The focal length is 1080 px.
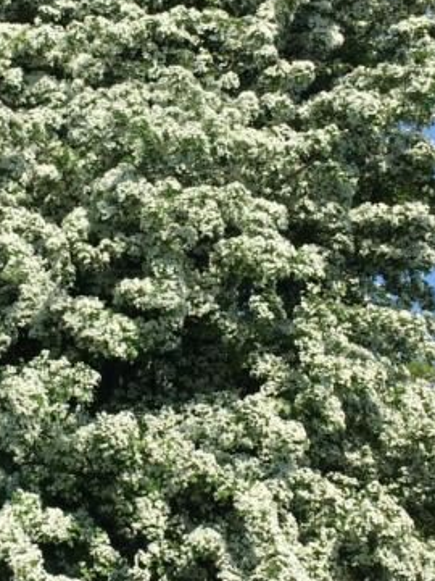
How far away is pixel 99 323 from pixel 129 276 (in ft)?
3.53

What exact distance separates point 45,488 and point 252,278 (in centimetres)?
253

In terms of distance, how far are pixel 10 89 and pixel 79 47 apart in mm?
892

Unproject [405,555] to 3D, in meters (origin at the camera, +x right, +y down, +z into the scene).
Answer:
(1.55, 2.20, 9.43)

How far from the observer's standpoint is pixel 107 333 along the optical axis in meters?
8.89

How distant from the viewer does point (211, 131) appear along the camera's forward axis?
31.9ft

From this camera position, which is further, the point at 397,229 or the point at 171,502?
the point at 397,229

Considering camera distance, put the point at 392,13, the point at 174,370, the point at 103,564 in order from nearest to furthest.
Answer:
the point at 103,564 → the point at 174,370 → the point at 392,13

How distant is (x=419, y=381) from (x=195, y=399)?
2.30 metres

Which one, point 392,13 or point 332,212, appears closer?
point 332,212

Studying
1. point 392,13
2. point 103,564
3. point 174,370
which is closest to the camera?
point 103,564

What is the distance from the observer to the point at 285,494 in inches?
350

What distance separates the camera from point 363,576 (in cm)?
1028

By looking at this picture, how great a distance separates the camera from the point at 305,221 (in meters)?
10.8

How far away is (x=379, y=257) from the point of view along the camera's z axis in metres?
11.3

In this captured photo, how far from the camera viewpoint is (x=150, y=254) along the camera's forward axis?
30.7 ft

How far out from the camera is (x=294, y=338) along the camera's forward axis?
9.88 metres

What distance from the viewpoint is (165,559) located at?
888 cm

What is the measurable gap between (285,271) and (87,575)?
2.96 meters

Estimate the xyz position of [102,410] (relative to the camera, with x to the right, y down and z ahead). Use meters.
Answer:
(-1.02, 1.06, 9.63)

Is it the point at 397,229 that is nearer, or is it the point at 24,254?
the point at 24,254

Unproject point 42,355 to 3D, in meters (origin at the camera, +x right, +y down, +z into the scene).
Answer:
(-1.48, 0.55, 9.12)

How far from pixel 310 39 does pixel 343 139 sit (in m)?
1.77
